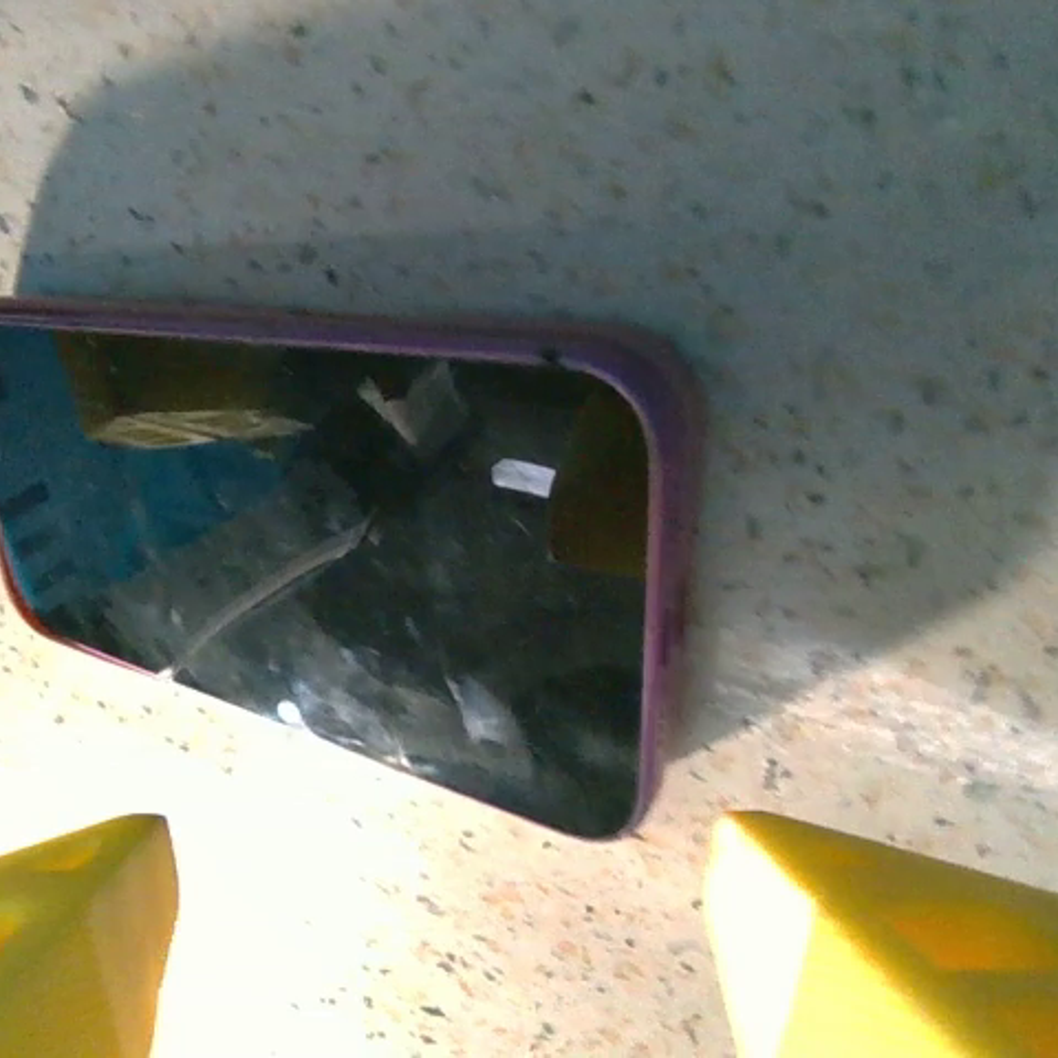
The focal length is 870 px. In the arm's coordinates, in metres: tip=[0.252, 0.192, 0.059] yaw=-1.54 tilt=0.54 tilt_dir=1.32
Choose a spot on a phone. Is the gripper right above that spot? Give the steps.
Phone: at (318, 563)
Going straight down, the gripper lands at: (571, 708)
Offset right in the picture ≈ -0.046 m
Offset up in the picture ≈ 0.013 m
Picture right, in the arm's axes = (cos(yaw), sin(yaw)) = (cos(-1.54), sin(-1.54)) = (0.031, -1.000)
Picture up, in the arm's axes = (-sin(yaw), cos(yaw)) = (1.000, 0.031)
Move = offset right · picture right + offset up · picture up = -0.046 · (0.031, -1.000) + 0.013 · (1.000, 0.031) = (0.012, 0.046) m
Goal = tip + move = (0.252, 0.192) + (0.012, 0.046) = (0.264, 0.238) m
Length of the move = √(0.012² + 0.046²) = 0.048 m
Lined up (within 0.02 m)? 0.048 ≥ 0.02, so no
